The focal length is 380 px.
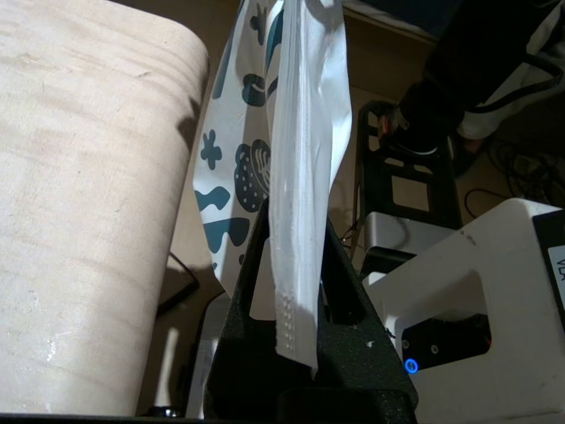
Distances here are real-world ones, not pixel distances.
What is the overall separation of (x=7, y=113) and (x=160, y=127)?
9.1 cm

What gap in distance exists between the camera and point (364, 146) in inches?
22.96

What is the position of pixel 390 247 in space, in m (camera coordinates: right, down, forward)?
(0.135, 0.045, 0.494)

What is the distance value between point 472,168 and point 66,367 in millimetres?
1676

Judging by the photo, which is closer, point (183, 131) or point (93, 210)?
point (93, 210)

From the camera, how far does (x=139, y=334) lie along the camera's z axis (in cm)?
20.2

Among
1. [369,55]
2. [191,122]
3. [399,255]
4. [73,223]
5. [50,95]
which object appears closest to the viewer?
[73,223]

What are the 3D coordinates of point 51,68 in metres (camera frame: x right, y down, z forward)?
(-0.155, -0.097, 0.248)

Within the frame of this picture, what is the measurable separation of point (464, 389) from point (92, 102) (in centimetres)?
32.9

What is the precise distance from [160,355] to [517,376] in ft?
2.76

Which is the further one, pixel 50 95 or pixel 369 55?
pixel 369 55

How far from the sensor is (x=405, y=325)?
1.376ft

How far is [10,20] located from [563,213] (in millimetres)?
391

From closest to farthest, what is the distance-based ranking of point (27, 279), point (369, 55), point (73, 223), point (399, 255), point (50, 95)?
point (27, 279) → point (73, 223) → point (50, 95) → point (399, 255) → point (369, 55)

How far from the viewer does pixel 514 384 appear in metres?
0.24

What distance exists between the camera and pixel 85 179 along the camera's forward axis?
21.9 cm

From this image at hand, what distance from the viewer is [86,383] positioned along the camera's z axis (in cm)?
17.3

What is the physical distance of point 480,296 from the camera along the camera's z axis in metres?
0.33

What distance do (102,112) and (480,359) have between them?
1.010 feet

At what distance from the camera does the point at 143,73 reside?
10.74 inches

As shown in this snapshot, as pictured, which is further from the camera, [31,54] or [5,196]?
[31,54]

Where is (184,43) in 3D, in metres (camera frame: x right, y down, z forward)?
(-0.079, -0.135, 0.306)

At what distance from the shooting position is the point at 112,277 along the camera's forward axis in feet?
0.66
